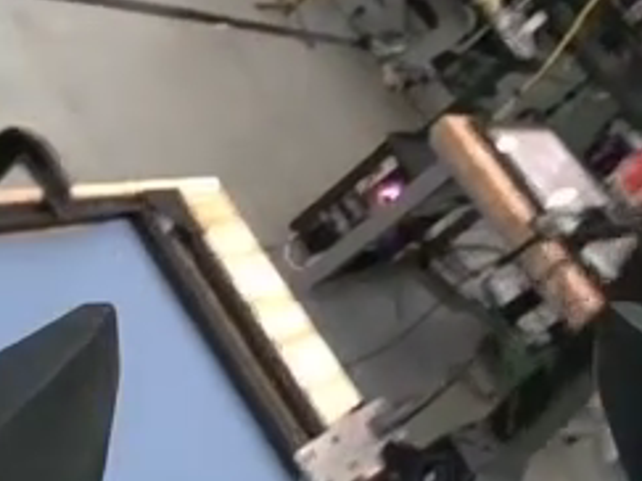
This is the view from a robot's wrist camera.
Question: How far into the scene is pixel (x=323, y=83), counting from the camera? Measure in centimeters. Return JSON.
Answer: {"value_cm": 404.2}

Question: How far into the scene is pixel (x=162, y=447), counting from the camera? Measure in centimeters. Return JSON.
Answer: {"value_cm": 70.6}

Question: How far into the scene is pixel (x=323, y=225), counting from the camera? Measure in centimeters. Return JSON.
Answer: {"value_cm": 285.5}

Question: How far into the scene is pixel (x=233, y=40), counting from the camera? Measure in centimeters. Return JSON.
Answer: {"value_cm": 353.0}

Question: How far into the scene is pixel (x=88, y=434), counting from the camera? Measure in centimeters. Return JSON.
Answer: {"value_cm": 9.3}

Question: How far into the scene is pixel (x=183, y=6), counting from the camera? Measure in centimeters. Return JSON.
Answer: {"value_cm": 341.6}

